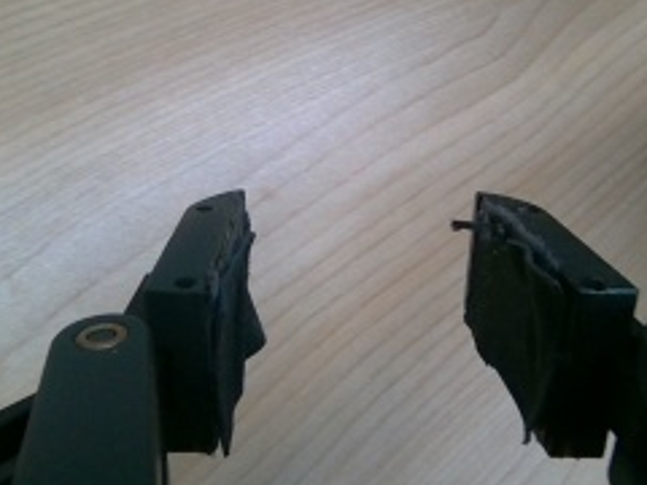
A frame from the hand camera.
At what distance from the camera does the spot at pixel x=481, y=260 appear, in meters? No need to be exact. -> About 0.10 meters
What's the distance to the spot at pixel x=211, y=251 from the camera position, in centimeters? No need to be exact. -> About 8 centimeters
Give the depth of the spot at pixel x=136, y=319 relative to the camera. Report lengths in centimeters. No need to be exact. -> About 7 centimeters
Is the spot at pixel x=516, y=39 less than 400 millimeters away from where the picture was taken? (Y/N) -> Y
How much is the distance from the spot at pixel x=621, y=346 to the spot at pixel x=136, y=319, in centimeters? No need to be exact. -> About 6 centimeters
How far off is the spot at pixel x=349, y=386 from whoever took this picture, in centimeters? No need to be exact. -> About 15 centimeters
